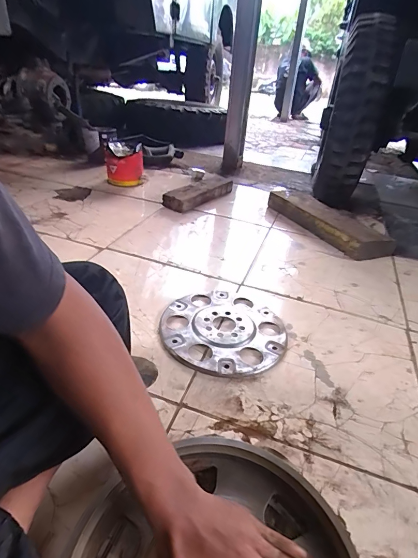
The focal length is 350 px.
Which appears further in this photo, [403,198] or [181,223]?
[403,198]

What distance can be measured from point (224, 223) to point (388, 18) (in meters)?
0.71

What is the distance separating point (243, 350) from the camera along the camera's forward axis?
69.7 cm

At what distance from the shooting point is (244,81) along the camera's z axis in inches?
64.31

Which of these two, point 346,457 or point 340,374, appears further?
point 340,374

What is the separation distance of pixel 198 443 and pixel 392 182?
213.6 cm

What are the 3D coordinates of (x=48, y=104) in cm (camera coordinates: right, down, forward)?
(-55.8, -60.9, 121.6)

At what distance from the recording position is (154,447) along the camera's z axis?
1.156 feet

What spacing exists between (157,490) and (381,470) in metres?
0.36

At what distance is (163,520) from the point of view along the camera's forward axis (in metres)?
0.34

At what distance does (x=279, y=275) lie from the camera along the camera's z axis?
97.5 centimetres

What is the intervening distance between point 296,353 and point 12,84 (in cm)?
128.2

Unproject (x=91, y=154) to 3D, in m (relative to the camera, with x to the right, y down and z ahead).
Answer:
(-0.549, -0.583, 1.635)

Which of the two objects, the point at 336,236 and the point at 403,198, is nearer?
the point at 336,236

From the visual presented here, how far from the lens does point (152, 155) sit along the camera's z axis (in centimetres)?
176.6

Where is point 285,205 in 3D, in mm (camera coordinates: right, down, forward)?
(295, -283, 1340)

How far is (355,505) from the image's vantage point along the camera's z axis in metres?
0.47

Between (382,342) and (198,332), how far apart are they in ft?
1.34

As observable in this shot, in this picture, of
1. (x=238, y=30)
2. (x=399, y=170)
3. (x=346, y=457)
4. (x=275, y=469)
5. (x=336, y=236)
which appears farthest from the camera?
(x=399, y=170)

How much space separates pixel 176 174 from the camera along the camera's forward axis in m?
1.73

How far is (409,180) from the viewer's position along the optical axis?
202.3 centimetres

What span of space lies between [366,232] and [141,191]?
882 millimetres

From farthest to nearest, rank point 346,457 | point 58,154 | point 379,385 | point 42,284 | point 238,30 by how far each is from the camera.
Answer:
1. point 58,154
2. point 238,30
3. point 379,385
4. point 346,457
5. point 42,284
